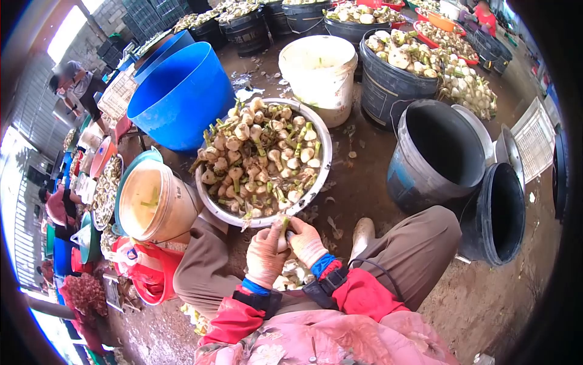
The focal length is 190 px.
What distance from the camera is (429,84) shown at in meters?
0.44

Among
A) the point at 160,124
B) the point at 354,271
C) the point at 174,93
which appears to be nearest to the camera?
the point at 354,271

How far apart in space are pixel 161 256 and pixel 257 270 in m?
0.44

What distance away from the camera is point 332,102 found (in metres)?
0.71

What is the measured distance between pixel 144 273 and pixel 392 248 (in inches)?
29.02

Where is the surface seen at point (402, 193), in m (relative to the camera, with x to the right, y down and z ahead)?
(0.419, 0.055, 0.565)

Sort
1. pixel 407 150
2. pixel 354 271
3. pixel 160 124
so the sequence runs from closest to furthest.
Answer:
pixel 354 271, pixel 407 150, pixel 160 124

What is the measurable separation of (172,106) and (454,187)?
1.02 meters

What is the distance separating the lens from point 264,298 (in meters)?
0.33

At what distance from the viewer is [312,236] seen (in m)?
0.38

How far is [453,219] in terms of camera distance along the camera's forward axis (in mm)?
225

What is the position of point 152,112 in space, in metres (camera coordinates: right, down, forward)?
(-0.559, -0.277, 0.609)

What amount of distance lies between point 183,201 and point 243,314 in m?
0.46

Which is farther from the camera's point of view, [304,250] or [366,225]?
[366,225]

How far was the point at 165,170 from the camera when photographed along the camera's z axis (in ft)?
1.80

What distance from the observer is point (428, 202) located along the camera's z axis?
0.48 meters

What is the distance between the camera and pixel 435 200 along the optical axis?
42.0cm

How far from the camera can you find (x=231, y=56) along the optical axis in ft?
4.58

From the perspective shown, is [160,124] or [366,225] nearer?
[366,225]

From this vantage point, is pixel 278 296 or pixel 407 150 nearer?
pixel 278 296

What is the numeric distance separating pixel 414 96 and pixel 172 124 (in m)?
0.99

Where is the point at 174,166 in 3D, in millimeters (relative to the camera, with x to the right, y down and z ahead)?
(-739, -79, 1102)

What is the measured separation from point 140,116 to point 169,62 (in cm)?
44.9
